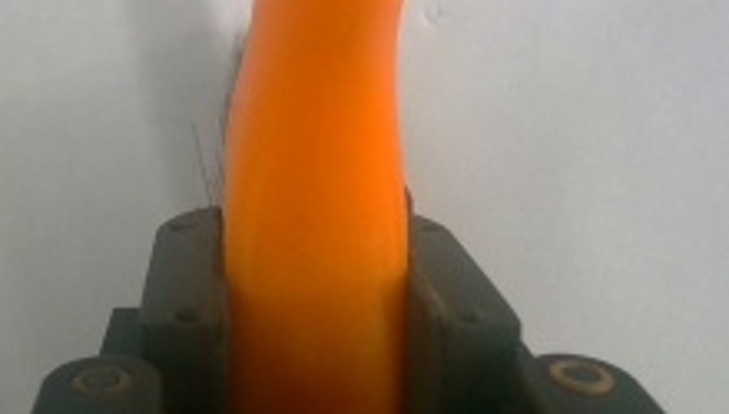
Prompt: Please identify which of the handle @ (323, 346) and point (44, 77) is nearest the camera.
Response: handle @ (323, 346)

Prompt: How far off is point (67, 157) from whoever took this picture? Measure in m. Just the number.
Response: 0.14

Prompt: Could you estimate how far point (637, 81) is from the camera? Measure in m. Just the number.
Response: 0.16

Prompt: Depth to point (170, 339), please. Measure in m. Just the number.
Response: 0.07

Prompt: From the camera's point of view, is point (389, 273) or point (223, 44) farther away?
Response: point (223, 44)

